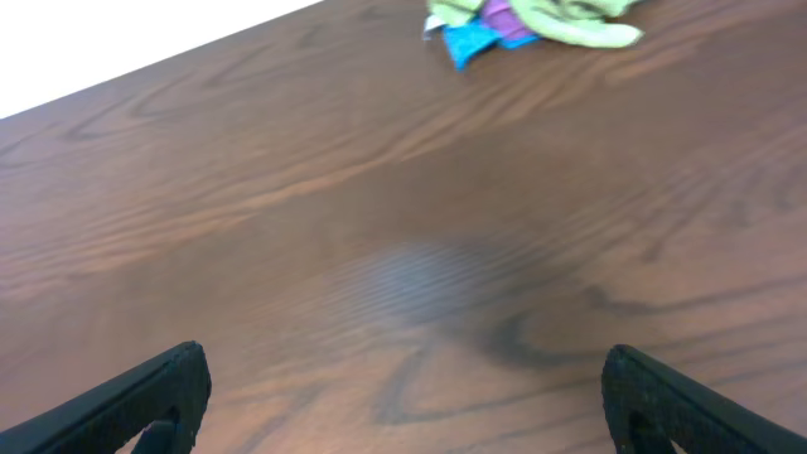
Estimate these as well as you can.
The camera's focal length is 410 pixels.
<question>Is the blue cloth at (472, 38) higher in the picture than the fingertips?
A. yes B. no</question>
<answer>A</answer>
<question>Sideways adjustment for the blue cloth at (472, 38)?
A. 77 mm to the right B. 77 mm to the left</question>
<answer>A</answer>
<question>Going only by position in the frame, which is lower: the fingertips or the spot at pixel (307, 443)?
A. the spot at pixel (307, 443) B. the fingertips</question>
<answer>A</answer>
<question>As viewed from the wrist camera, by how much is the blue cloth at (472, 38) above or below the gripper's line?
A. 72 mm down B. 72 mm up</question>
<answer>B</answer>
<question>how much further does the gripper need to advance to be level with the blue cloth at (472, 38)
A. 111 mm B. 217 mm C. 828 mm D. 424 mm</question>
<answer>D</answer>
